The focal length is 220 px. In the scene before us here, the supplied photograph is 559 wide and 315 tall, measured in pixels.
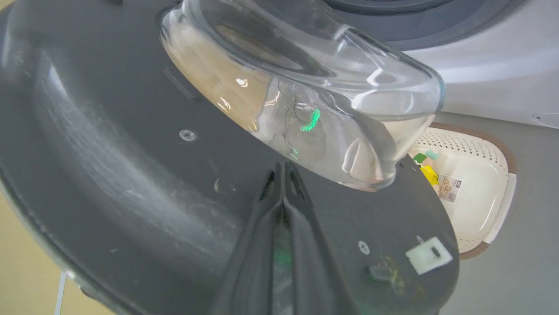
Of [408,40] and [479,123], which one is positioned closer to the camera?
[408,40]

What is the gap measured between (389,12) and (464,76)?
14.7 cm

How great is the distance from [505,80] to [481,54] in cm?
5.8

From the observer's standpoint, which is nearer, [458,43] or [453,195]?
[458,43]

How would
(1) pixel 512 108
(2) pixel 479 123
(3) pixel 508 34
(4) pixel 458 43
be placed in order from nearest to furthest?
1. (3) pixel 508 34
2. (4) pixel 458 43
3. (1) pixel 512 108
4. (2) pixel 479 123

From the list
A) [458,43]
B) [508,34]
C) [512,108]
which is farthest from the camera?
[512,108]

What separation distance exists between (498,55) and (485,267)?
41.9 centimetres

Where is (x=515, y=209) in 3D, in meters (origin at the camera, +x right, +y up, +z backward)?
(0.465, -0.108, -0.396)

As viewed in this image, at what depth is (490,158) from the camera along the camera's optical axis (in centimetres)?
40.7

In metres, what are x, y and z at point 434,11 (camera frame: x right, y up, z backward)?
(0.189, 0.173, -0.249)

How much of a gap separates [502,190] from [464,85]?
6.81 inches

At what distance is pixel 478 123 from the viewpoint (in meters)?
0.434

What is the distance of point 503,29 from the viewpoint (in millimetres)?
210

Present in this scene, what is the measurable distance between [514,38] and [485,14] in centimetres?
5.1

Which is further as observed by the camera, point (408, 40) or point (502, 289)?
point (502, 289)

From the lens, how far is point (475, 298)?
41.6cm

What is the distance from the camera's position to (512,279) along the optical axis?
0.379 meters

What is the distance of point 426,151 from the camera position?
0.525m

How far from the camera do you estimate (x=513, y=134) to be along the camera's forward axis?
0.409 meters

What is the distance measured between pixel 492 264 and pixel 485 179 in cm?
17.2

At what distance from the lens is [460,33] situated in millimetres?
244

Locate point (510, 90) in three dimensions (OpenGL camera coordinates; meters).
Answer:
(0.335, 0.093, -0.292)

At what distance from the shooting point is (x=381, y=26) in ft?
1.052
